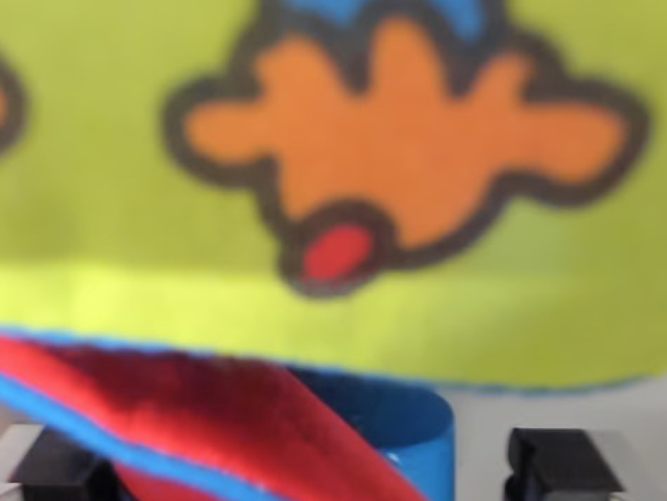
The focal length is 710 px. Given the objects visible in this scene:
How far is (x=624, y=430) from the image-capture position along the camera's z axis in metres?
0.123

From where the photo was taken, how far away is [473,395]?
0.121 m

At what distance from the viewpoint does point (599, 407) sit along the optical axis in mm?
122

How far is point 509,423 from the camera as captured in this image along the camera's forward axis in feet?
0.402

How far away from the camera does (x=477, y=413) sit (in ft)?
0.400
